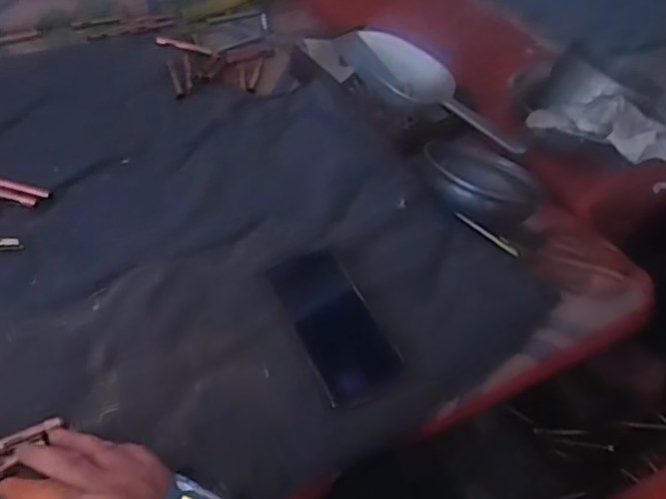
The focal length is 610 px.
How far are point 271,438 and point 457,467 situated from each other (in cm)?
61.4

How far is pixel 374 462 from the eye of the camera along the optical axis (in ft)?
1.66

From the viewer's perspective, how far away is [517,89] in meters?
0.80

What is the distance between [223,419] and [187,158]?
0.36 meters

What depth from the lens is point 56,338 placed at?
53.1 cm

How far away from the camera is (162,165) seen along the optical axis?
2.360 feet

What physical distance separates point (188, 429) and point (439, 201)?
35.7 cm

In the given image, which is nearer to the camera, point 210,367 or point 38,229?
point 210,367

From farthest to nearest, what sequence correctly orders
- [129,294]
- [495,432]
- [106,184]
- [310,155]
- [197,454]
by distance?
1. [495,432]
2. [310,155]
3. [106,184]
4. [129,294]
5. [197,454]

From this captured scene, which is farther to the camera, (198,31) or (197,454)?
(198,31)

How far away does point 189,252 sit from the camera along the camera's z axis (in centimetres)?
62.5

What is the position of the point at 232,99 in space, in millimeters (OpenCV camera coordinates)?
(-135, -200, 813)

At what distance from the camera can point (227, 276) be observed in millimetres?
604

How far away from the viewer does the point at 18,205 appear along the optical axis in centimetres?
62.8

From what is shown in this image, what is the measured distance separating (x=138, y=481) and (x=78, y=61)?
0.61m

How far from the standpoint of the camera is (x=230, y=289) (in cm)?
59.3

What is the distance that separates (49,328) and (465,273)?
1.295 ft

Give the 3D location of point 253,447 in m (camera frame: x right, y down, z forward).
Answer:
(-0.063, 0.156, 0.480)

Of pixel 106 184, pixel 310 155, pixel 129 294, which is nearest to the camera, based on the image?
pixel 129 294

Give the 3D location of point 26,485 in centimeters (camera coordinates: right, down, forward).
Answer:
(-20.7, 16.0, 40.6)

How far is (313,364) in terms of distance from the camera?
1.758 feet

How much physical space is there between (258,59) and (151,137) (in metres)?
0.24

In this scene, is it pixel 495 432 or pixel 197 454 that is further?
pixel 495 432
